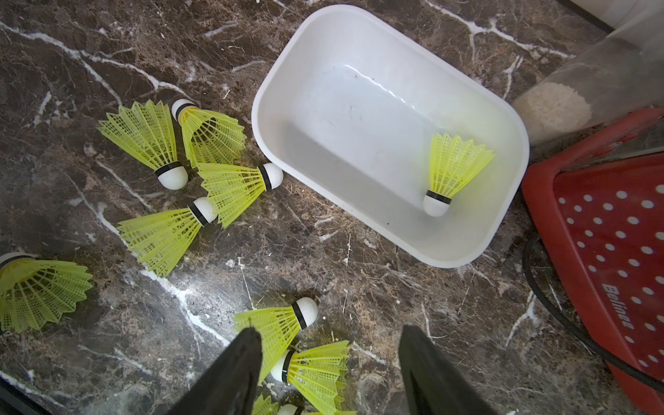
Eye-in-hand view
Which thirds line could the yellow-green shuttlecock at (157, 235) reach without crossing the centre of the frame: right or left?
left
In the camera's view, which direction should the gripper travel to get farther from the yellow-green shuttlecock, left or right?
right
